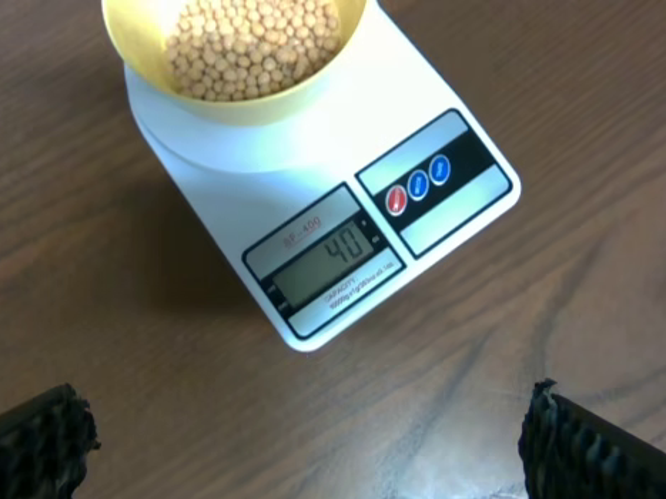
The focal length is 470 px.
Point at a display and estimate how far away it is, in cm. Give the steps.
Pixel: (342, 250)
Edge pixels: (283, 293), (363, 235)
Size in pixels = sqrt((363 - 283)^2 + (293 - 235)^2) = 99 px
Actual size: about 5.1 cm
Distance from the camera = focal length * actual size / size in pixels = 470 * 5.1 / 99 = 24.2 cm
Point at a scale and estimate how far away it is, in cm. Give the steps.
Pixel: (340, 194)
Edge pixels: (202, 223), (425, 61)
Size in pixels = sqrt((425 - 202)^2 + (223 - 61)^2) = 276 px
Actual size: about 15.1 cm
Distance from the camera = focal length * actual size / size in pixels = 470 * 15.1 / 276 = 25.7 cm
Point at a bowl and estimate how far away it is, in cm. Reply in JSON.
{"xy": [140, 20], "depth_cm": 21.3}
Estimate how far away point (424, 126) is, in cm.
24.8
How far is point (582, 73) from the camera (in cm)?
27.3
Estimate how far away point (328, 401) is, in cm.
24.3
